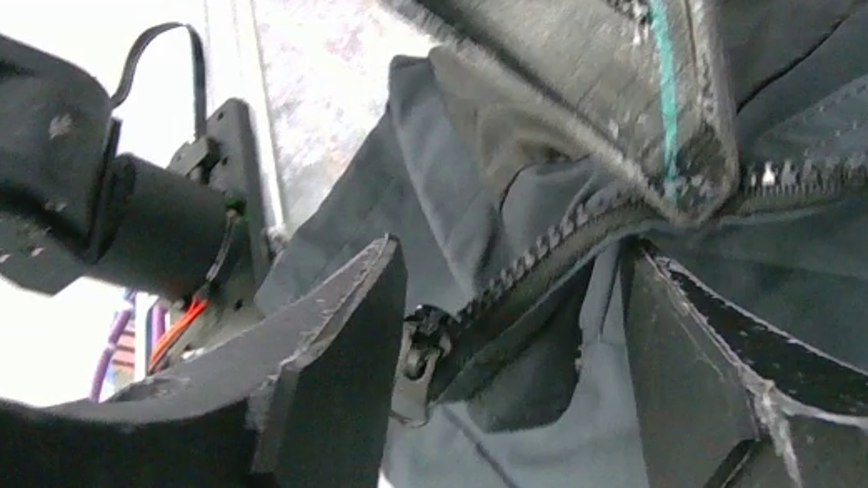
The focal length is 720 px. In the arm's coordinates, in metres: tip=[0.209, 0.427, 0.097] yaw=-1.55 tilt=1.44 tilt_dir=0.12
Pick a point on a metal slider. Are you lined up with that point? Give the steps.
Metal slider: pixel (420, 348)
Where the gripper would land, going straight down: (675, 347)
Gap right in the picture ≈ -0.013 m
Gap up in the picture ≈ -0.021 m
Picture right, in the arm's axes = (cos(yaw), sin(yaw)) = (cos(-1.55), sin(-1.55)) = (0.021, -1.000)
Picture up, in the arm's axes = (-sin(yaw), cos(yaw)) = (1.000, 0.021)
Move = gap right × picture right + gap up × picture up = -0.013 × (0.021, -1.000) + (-0.021) × (1.000, 0.021) = (-0.021, 0.013) m
New position = tip + move = (0.209, 0.427) + (-0.021, 0.013) = (0.188, 0.440) m
Distance to move = √((-0.021)² + 0.013²) = 0.025 m
Lined up (within 0.02 m)? 0.025 ≥ 0.02, so no
